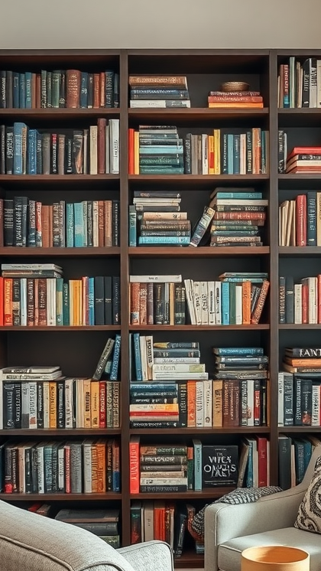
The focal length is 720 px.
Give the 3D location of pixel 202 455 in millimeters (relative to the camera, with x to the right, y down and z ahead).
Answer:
(204, 832, 3490)

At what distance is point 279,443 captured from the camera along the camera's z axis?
3.46 meters

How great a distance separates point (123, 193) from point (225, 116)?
63 centimetres

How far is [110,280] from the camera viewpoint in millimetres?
3501

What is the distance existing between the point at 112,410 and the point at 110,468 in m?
0.29

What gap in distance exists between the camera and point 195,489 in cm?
348

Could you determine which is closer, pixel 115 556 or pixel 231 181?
pixel 115 556

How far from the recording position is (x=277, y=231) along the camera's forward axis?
11.3ft

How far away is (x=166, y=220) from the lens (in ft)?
11.4

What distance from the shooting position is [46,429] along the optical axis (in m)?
3.47

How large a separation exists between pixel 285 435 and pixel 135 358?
0.87 m

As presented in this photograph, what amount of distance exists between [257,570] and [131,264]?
1932 millimetres

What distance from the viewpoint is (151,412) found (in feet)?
11.3

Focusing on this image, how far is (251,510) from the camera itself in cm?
294

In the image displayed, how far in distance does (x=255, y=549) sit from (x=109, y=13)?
275 centimetres

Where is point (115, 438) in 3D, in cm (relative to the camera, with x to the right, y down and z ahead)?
(-23, 77, 360)

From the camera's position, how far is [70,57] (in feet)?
11.4

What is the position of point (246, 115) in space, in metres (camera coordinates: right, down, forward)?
(0.42, -0.83, 3.53)

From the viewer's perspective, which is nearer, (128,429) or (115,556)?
(115,556)

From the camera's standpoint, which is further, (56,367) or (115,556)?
(56,367)

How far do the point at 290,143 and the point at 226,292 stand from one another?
2.98ft
